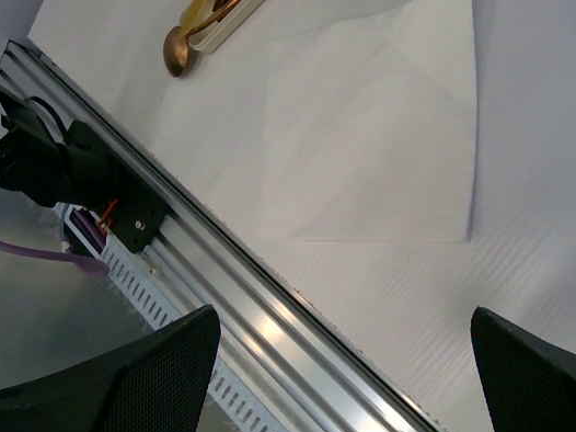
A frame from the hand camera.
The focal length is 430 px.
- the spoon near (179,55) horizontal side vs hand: Left
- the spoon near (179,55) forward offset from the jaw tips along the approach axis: 0.374 meters
